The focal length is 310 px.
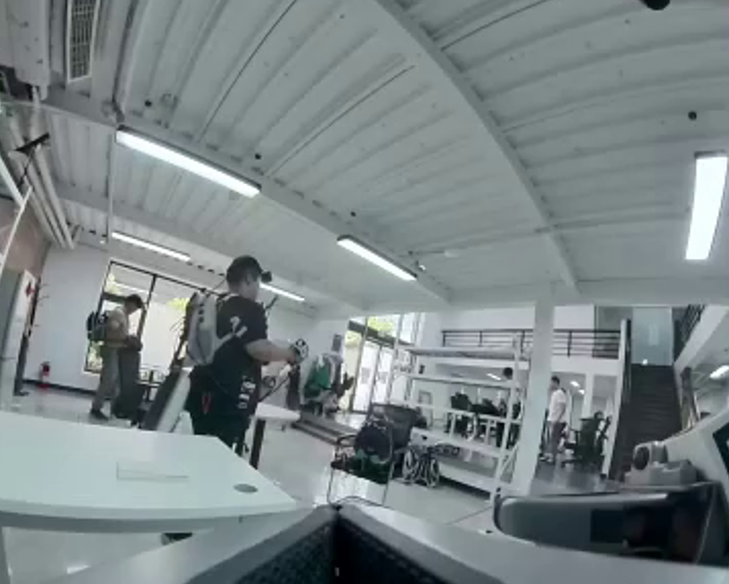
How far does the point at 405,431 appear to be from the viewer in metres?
2.41

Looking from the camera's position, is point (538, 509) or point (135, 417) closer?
point (538, 509)

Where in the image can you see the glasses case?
[158,470]

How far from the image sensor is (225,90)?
1998 millimetres

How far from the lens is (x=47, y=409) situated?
8.424 ft

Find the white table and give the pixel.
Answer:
[21, 480]

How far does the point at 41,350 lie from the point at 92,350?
898 millimetres

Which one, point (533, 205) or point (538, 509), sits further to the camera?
point (533, 205)

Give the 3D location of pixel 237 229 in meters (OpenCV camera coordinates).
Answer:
(-1.695, -0.895, 4.047)

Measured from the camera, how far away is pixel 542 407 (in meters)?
3.54

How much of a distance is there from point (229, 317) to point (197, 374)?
351mm

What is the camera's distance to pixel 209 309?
1.51 metres

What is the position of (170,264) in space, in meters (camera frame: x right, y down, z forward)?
(-3.320, -0.596, 4.814)

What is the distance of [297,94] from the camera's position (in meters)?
2.07

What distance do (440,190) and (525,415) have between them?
9.629 ft

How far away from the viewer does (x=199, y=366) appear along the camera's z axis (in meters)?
1.43

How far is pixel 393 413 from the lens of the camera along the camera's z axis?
2611mm

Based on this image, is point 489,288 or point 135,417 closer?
point 135,417

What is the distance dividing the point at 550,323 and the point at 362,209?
2.85 m
